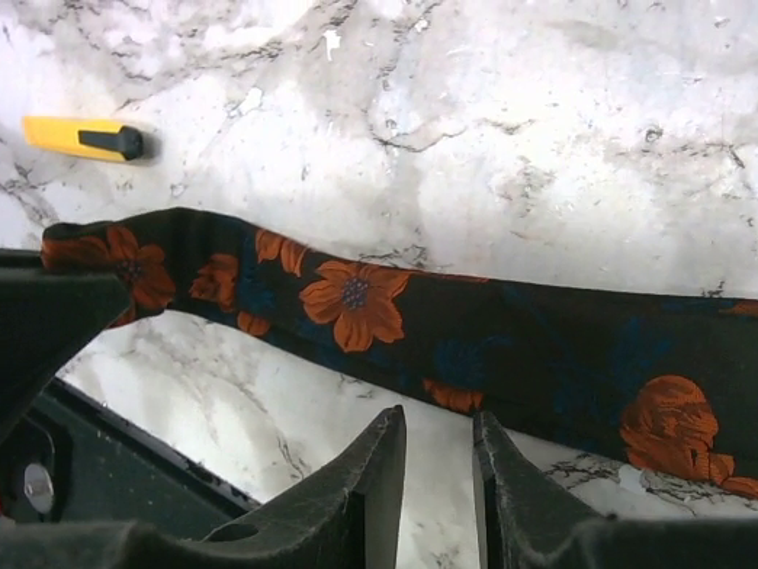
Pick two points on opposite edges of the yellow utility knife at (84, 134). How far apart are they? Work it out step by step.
True size: about 1.6 cm
Edges: (83, 157), (85, 120)
Apparent size = sqrt((85 - 83)^2 + (157 - 120)^2) = 37 px
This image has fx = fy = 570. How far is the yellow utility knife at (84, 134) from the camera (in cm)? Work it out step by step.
Depth = focal length * true size / apparent size = 570 * 1.6 / 37 = 24.6 cm
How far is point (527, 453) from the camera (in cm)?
16.9
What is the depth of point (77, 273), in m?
0.155
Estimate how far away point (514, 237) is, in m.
0.163
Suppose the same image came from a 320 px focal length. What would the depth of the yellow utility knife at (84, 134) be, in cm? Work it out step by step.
Depth = focal length * true size / apparent size = 320 * 1.6 / 37 = 13.8 cm
